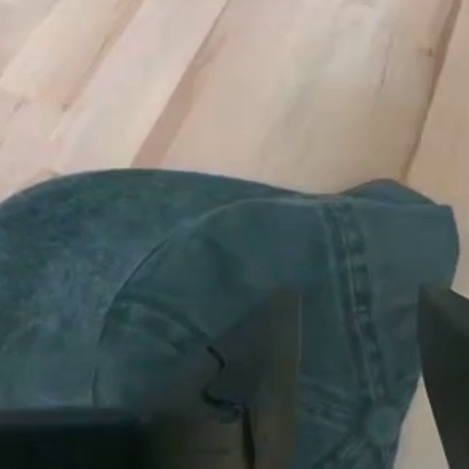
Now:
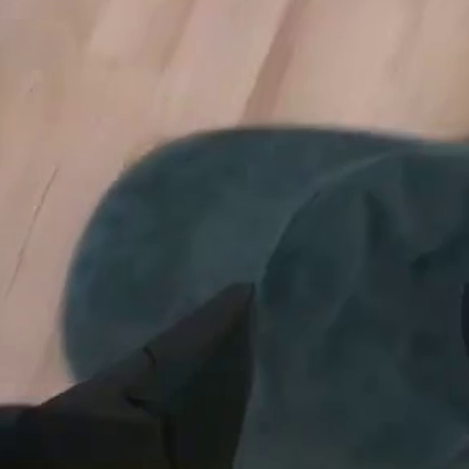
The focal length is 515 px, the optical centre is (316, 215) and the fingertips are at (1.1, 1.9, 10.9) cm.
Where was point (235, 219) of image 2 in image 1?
[92, 256]
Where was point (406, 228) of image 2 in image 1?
[253, 275]
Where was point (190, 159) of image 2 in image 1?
[65, 196]
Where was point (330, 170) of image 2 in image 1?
[195, 214]
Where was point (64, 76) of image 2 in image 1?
out of view
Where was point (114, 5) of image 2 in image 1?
[29, 47]
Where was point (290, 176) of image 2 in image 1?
[156, 218]
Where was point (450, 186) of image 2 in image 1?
[297, 236]
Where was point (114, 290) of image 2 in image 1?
out of view
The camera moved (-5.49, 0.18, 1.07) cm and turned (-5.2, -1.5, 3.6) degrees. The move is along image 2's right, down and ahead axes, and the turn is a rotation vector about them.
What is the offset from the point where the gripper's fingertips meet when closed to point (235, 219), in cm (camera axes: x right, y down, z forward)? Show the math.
In image 1: (92, 256)
Lens distortion: small
Without the rotation = (92, 256) rotated by (5.2, 1.5, -3.6) degrees = (110, 222)
Disparity in x = 110 - 235 = -125 px
Pixels from centre = 110 - 316 = -206 px
Depth = (focal length * move right - pixels from centre * move ahead) / disparity = (515 * (-5.49) - (-206) * 1.07) / (-125) = (-2827.35 - (-220.42)) / (-125) = -2606.93 / (-125) = 20.9 cm
Right of the camera = (x - centre x) * depth / focal length = (235 - 316) * 20.9 / 515 = -3.3 cm
Down from the camera = (y - centre y) * depth / focal length = (219 - 215) * 20.9 / 515 = 0.2 cm
From the fingertips = (right, down, depth) - fingertips = (-3.3, 0.2, 20.9) - (1.1, 1.9, 10.9) = (-4.4, -1.7, 10.0) cm
Between the fingers? no
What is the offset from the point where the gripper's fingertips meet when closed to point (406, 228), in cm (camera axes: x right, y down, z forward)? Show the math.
In image 1: (253, 275)
Lens distortion: small
Without the rotation = (253, 275) rotated by (5.2, 1.5, -3.6) degrees = (269, 231)
Disparity in x = 269 - 406 = -137 px
Pixels from centre = 269 - 316 = -47 px
Depth = (focal length * move right - pixels from centre * move ahead) / disparity = (515 * (-5.49) - (-47) * 1.07) / (-137) = (-2827.35 - (-50.29)) / (-137) = -2777.06 / (-137) = 20.3 cm
Right of the camera = (x - centre x) * depth / focal length = (406 - 316) * 20.3 / 515 = 3.5 cm
Down from the camera = (y - centre y) * depth / focal length = (228 - 215) * 20.3 / 515 = 0.5 cm
From the fingertips = (right, down, depth) - fingertips = (3.5, 0.5, 20.3) - (1.1, 1.9, 10.9) = (2.4, -1.4, 9.4) cm
Between the fingers? no
